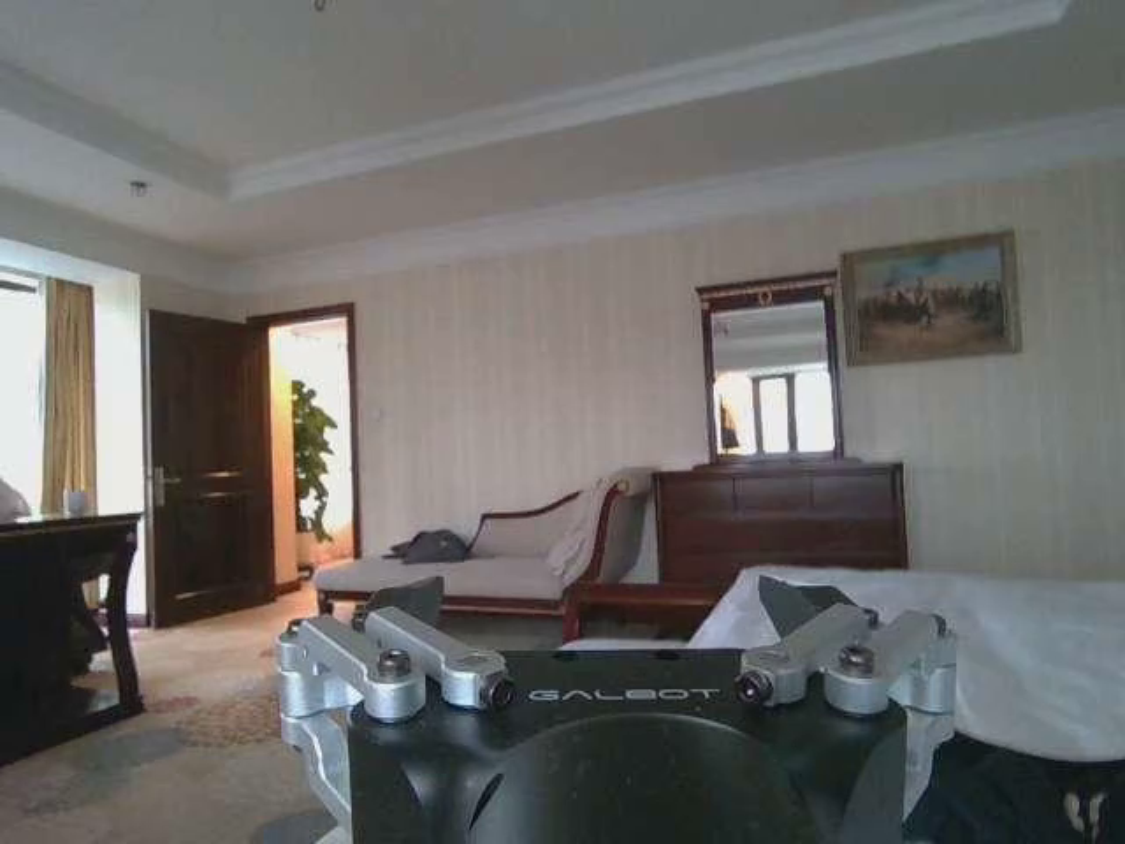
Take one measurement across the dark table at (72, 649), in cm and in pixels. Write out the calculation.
Actual size ≈ 79.8 cm
Edge pixels: (72, 517), (72, 737)
Size in the image = 737 − 517 = 220 px
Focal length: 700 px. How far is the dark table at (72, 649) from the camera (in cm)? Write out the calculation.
Distance from the camera = focal length × actual size / size in the image = 700 × 79.8 / 220 = 253.9 cm
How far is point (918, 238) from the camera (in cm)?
355.3
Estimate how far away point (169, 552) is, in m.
4.278
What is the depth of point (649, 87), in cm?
301.8
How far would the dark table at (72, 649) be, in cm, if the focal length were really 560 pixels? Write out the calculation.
Distance from the camera = focal length × actual size / size in the image = 560 × 79.8 / 220 = 203.1 cm
